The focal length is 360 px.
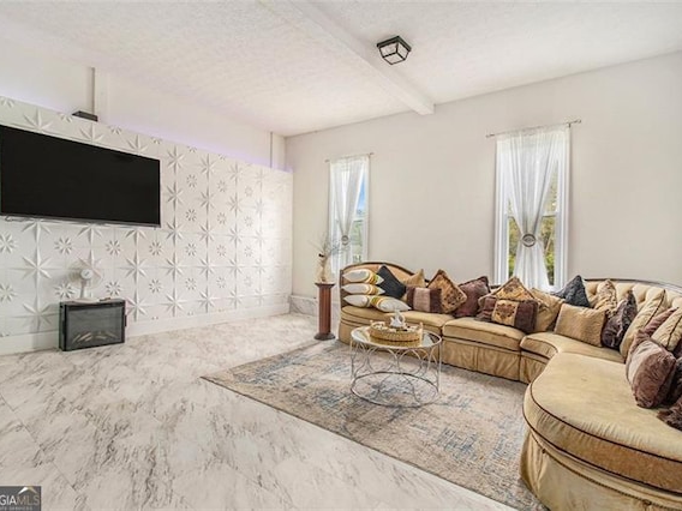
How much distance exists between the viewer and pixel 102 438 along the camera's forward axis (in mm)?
2184

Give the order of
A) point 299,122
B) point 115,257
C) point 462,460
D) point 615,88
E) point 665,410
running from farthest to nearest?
point 299,122, point 115,257, point 615,88, point 462,460, point 665,410

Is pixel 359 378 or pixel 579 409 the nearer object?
pixel 579 409

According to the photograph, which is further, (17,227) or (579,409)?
(17,227)

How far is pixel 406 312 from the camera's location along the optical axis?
4.10 metres

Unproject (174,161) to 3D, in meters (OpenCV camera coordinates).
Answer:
(-2.24, -1.27, 4.96)

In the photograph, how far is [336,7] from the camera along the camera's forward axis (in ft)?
9.86

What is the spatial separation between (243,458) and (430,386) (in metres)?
1.66

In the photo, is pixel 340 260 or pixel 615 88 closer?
pixel 615 88

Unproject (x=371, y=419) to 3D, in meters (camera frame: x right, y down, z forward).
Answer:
(0.21, 1.10, 2.44)

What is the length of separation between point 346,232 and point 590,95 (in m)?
3.52

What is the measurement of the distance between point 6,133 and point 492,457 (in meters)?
4.92

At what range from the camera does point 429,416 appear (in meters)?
2.48

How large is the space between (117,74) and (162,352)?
11.0 ft

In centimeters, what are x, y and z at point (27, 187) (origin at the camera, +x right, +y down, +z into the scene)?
(-313, -68, 371)

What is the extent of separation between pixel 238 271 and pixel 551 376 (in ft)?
15.3

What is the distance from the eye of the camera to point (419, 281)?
4.52 m

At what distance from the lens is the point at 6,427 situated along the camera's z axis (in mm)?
2284

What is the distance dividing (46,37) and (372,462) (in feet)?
15.8

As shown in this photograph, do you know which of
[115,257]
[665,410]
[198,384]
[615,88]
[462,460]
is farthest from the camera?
[115,257]

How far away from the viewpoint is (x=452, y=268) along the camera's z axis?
476 centimetres

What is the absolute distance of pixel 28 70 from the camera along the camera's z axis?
3918 millimetres

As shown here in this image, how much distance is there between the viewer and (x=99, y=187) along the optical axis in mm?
4230
